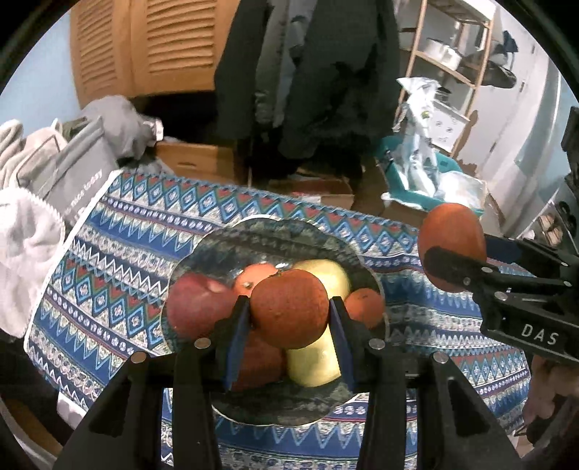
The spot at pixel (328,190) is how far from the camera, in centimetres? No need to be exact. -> The camera is 72 centimetres from the spot at pixel (328,190).
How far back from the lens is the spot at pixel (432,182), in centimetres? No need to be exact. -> Its depth is about 52 centimetres.
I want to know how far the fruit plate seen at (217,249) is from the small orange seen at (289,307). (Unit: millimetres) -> Close to 189 millimetres.
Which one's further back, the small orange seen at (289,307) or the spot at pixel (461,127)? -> The spot at pixel (461,127) sits farther back.
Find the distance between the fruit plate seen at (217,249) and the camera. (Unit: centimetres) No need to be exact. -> Roughly 27 centimetres from the viewpoint.
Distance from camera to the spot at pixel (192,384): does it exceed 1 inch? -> yep
